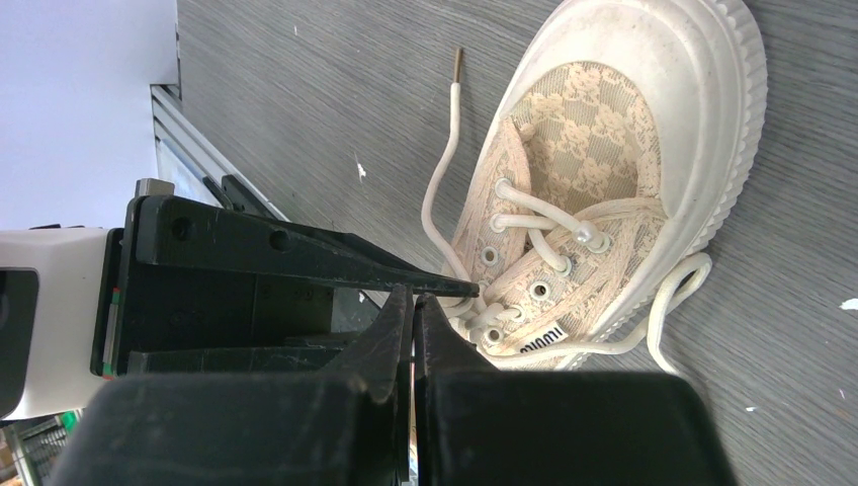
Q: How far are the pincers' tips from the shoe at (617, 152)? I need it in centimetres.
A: 9.5 centimetres
